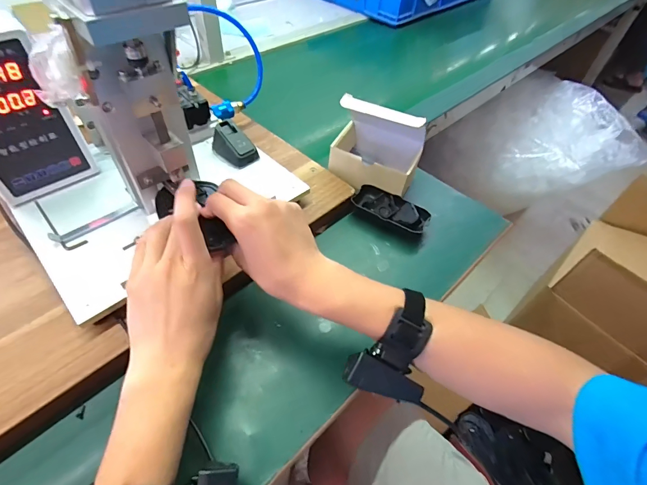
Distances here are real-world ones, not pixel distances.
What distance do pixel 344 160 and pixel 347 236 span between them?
4.46 inches

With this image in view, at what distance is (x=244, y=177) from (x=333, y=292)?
24.5 cm

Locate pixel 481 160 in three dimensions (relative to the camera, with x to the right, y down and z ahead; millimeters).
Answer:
(527, -274, 1189)

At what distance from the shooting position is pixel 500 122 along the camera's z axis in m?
1.146

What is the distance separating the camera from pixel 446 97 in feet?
2.733

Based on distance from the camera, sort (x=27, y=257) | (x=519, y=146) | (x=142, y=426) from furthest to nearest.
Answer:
(x=519, y=146) → (x=27, y=257) → (x=142, y=426)

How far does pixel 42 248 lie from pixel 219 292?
22.5 cm

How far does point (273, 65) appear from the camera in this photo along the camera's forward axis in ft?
3.213

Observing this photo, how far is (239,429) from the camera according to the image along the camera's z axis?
0.342 meters

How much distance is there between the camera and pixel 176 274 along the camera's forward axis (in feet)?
0.989

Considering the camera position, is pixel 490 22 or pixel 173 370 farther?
pixel 490 22

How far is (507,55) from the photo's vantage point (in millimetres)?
915

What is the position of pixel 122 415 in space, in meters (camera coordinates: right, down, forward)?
(-0.152, 0.131, 0.270)

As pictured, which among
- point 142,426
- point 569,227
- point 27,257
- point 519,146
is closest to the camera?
point 142,426

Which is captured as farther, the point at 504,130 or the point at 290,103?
the point at 504,130

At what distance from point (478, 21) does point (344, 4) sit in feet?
1.965

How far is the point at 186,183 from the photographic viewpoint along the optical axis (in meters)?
0.321

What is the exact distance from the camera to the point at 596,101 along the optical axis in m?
1.142

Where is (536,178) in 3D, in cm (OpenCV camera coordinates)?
(63.2, -19.1, 105.8)

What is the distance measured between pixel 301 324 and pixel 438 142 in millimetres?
930

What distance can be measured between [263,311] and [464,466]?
0.326 metres

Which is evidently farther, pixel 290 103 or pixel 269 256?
pixel 290 103

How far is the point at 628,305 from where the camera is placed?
0.767 m
